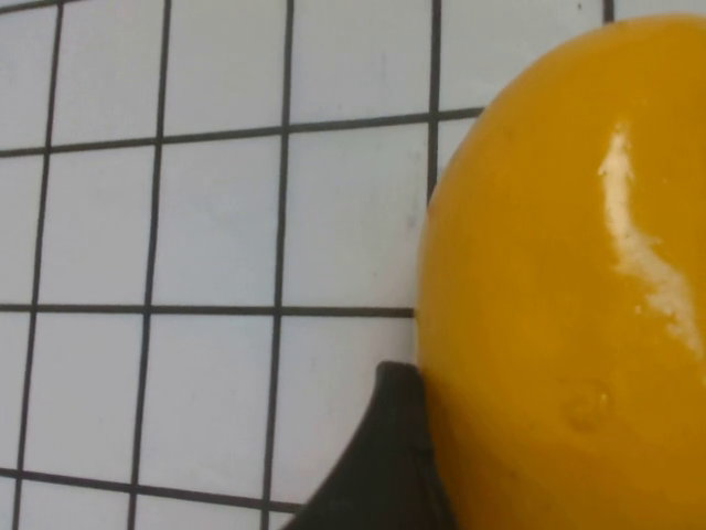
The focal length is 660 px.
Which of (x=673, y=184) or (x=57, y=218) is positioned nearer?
(x=673, y=184)

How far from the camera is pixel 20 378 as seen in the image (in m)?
0.20

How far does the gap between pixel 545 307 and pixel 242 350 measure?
104mm

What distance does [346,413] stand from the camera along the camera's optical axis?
16.0cm

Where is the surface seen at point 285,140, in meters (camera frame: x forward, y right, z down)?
(0.174, -0.017, -0.035)

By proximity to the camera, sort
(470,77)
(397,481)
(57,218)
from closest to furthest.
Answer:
(397,481) → (470,77) → (57,218)

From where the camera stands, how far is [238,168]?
0.18 meters

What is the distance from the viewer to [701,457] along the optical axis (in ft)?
0.24

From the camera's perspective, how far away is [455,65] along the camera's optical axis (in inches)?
6.26

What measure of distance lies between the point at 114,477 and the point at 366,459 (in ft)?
0.41

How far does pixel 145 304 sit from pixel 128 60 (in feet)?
0.23

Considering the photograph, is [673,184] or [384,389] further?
[384,389]

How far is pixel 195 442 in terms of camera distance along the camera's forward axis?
174 millimetres

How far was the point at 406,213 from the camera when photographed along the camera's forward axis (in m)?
0.16

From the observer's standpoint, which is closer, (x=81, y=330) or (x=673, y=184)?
(x=673, y=184)

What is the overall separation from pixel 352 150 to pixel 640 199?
96 millimetres

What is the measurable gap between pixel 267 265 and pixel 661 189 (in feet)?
0.36

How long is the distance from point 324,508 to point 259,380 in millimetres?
100

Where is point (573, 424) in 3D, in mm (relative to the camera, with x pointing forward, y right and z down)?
(80, 27, 18)

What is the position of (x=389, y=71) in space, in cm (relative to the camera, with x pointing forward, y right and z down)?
(16.5, 1.0, -5.0)

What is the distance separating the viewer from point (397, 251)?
6.29 inches

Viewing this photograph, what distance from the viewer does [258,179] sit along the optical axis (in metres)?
0.17

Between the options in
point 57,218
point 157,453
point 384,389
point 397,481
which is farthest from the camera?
point 57,218
